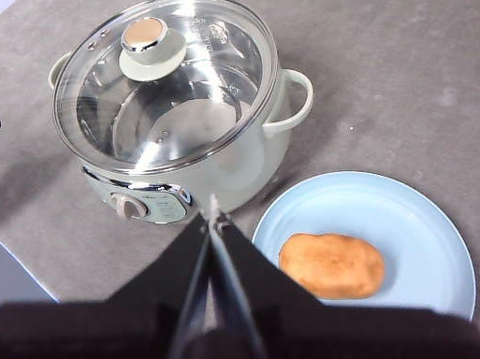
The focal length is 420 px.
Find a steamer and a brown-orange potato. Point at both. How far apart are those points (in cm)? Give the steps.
Steamer: pixel (232, 170), depth ≈ 41.0 cm
Brown-orange potato: pixel (332, 265), depth ≈ 37.3 cm
Offset in the image plane ≈ 11.9 cm
Depth offset = 41.0 − 37.3 = 3.7 cm
Distance = √(offset in the image plane² + depth offset²) = √(11.9² + 3.7²) = 12.5 cm
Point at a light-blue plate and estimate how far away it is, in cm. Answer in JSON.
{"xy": [429, 226], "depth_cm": 41.5}
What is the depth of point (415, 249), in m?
0.412
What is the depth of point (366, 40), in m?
0.574
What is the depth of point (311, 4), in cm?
64.0
